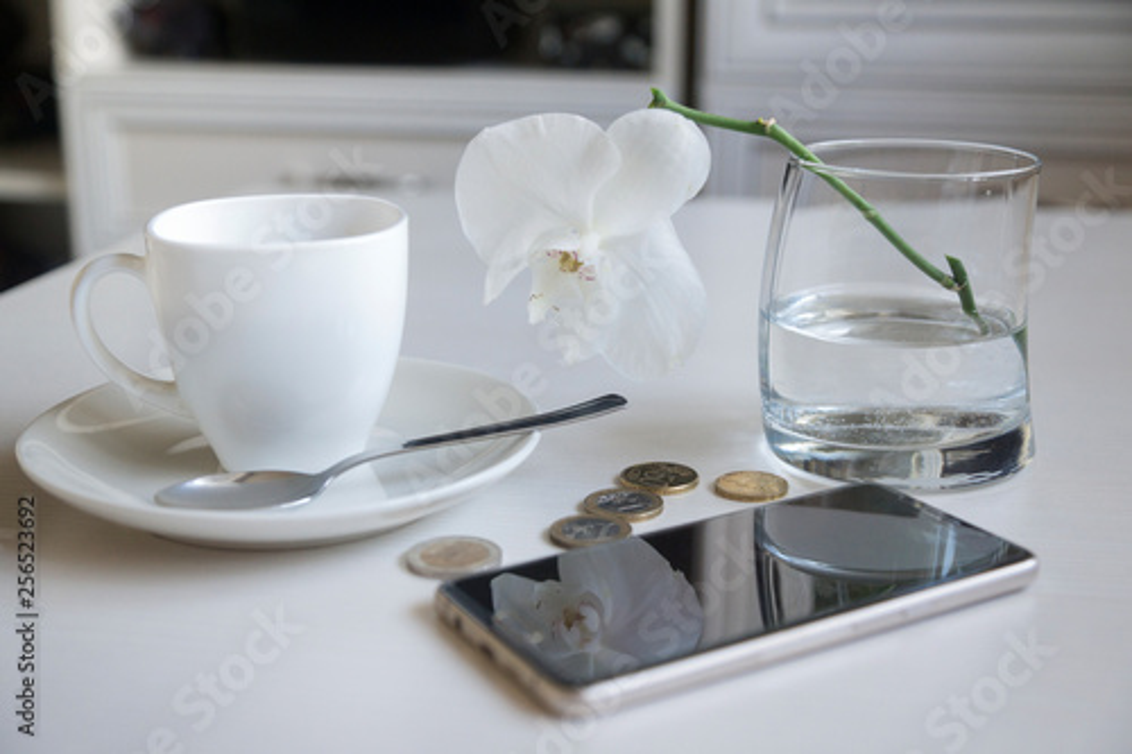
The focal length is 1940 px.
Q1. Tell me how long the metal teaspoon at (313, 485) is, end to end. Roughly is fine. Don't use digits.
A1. One hundred twenty-eight millimetres.

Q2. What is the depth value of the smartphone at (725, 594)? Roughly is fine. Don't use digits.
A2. Four hundred seventy-five millimetres.

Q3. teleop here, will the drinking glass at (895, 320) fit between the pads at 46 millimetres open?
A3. Nope.

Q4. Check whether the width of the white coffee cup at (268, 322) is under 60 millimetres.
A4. Nope.

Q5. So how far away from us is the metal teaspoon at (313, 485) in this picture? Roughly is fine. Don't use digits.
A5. Five hundred twenty-five millimetres.

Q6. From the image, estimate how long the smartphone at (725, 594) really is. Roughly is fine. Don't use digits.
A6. One hundred thirty-nine millimetres.

